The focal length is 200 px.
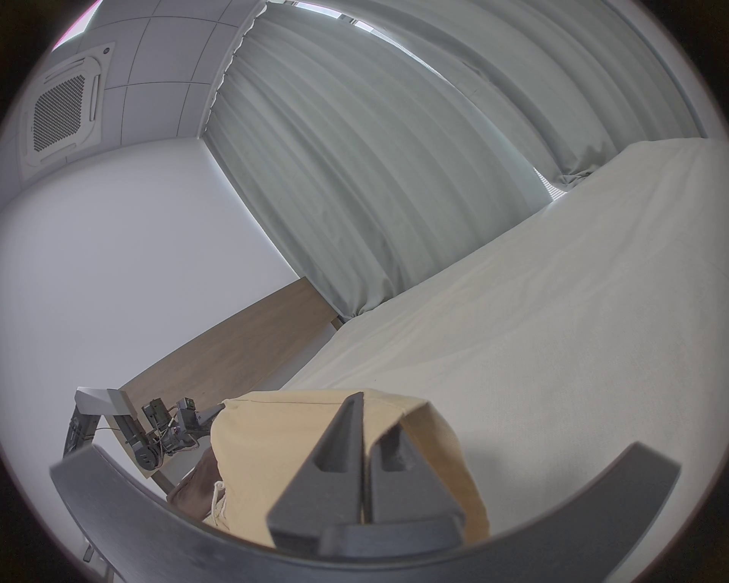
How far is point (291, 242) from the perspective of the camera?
4.512 feet

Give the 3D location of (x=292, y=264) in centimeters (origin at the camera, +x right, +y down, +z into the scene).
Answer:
(-54.6, -21.1, 144.9)

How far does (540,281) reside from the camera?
11.39 inches

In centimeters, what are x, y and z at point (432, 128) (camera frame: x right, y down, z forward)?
(30.0, -71.9, 68.7)

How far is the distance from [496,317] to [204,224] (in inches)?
69.06

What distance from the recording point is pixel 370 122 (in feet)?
2.578

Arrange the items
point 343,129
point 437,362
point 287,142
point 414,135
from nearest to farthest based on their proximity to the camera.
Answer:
1. point 437,362
2. point 414,135
3. point 343,129
4. point 287,142

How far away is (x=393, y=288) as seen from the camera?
1.152m

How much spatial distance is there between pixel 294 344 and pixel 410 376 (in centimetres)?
96.1

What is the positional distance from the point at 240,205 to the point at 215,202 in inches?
8.28

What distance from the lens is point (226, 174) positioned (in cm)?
138.5

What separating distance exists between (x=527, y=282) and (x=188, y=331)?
142.0 centimetres

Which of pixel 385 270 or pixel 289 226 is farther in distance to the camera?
pixel 289 226

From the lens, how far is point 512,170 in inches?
24.22

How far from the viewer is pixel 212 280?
1.071 meters

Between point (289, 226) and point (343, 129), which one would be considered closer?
point (343, 129)

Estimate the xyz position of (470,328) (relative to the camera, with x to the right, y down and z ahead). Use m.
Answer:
(0.203, 0.069, 0.348)

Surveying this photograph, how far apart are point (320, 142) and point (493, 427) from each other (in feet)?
4.359

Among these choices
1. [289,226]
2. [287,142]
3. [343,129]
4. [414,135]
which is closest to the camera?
[414,135]

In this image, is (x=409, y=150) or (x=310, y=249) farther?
(x=310, y=249)

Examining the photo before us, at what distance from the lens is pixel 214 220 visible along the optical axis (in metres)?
1.236

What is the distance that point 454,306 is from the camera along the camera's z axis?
0.488 metres

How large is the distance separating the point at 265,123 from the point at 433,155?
1.195 meters
